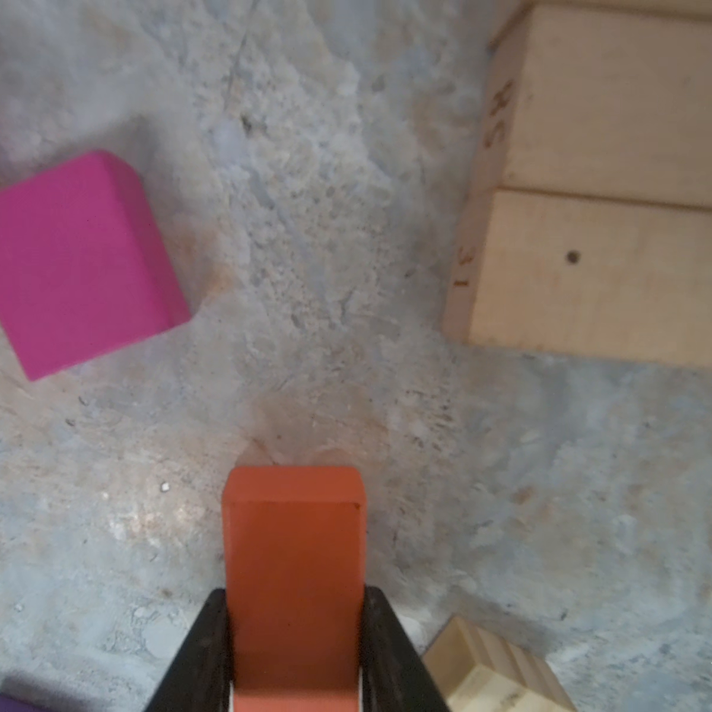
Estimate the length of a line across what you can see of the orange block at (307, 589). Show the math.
True size ~ 2.8 cm
Endpoints: (226, 589), (364, 589)
Size in the image = 364 - 226 = 138 px
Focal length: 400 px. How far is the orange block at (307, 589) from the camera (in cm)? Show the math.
Distance = focal length * true size / size in the image = 400 * 2.8 / 138 = 8.1 cm
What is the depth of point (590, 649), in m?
0.10
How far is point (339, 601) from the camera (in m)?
0.08
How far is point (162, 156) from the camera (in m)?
0.08
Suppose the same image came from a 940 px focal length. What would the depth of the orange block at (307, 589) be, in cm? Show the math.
Distance = focal length * true size / size in the image = 940 * 2.8 / 138 = 19.1 cm
